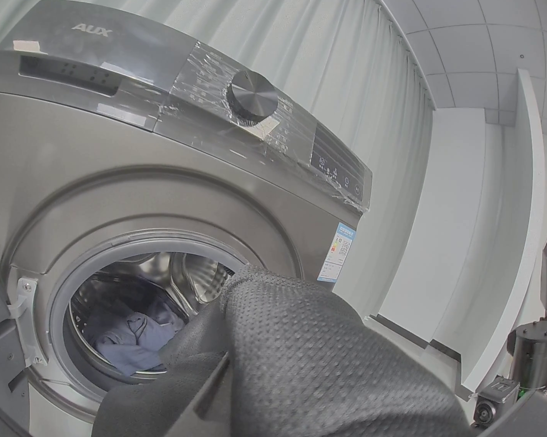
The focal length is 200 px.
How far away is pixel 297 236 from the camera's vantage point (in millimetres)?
296

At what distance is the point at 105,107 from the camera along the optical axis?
0.13m

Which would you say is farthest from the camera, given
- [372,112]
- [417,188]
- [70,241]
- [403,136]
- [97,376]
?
[417,188]

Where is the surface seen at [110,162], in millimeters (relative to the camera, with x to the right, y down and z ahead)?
(-149, -57, 149)

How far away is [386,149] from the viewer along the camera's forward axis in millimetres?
1457

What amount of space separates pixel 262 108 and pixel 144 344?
53.9 cm

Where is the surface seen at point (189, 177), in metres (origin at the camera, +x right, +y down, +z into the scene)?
(-0.088, -0.045, 0.199)

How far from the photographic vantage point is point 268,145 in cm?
23.0

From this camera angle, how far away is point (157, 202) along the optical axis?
188 mm

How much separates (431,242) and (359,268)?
1202mm

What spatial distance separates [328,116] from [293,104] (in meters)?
0.91

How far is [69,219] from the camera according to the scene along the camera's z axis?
0.14 m

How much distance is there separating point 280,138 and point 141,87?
16.0 centimetres

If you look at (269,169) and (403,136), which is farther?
(403,136)

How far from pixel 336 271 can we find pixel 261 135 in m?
0.28

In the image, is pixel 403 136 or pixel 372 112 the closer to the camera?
pixel 372 112

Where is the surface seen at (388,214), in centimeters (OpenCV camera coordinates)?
(103.5, -5.1, 167.7)

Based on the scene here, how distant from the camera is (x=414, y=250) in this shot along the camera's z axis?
6.824ft

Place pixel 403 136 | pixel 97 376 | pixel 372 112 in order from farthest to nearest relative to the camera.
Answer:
pixel 403 136 > pixel 372 112 > pixel 97 376

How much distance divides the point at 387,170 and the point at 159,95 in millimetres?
1732

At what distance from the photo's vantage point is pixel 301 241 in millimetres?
304

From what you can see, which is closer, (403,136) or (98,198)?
(98,198)

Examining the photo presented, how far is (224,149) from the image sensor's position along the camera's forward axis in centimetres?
20.7
